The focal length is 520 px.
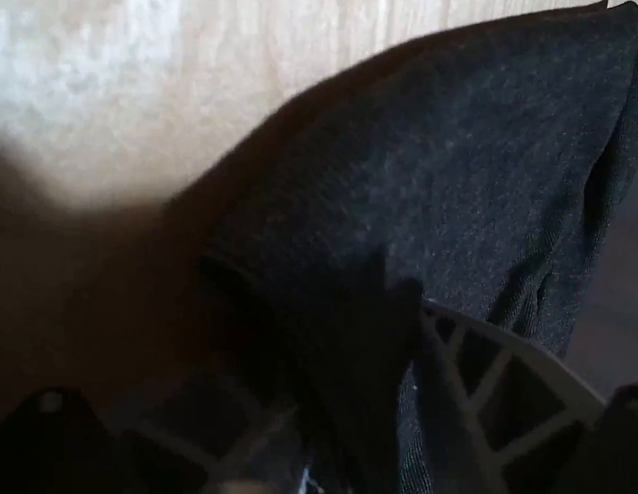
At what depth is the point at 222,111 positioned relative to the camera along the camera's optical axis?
74mm

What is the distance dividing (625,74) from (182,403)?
226 millimetres

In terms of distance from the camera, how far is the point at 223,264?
0.260 feet

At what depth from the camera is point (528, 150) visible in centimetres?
16.7

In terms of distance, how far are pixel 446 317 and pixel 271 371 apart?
1.49 inches

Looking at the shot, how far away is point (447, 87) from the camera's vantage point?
101mm

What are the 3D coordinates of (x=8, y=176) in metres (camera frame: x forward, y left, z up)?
(0.055, 0.034, 0.007)

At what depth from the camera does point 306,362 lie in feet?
0.306

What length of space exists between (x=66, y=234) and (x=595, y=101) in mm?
204

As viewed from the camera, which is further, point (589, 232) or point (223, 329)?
point (589, 232)

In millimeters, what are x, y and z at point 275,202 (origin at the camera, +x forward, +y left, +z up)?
(82, 7, 7)

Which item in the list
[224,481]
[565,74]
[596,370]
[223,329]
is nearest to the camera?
[224,481]

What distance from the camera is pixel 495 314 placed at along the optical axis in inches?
8.72

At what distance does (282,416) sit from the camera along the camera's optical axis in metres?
0.089

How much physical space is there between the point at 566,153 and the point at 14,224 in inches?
8.23

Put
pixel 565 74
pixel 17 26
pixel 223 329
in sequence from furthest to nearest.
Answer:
1. pixel 565 74
2. pixel 223 329
3. pixel 17 26

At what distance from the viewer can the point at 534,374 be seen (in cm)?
8.8

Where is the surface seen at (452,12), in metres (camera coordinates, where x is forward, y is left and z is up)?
(0.112, -0.031, 0.054)

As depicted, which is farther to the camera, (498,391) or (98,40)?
(498,391)

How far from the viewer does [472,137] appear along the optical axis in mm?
121

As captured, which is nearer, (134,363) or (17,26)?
(17,26)

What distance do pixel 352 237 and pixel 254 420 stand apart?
3.3cm

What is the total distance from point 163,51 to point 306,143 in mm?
30
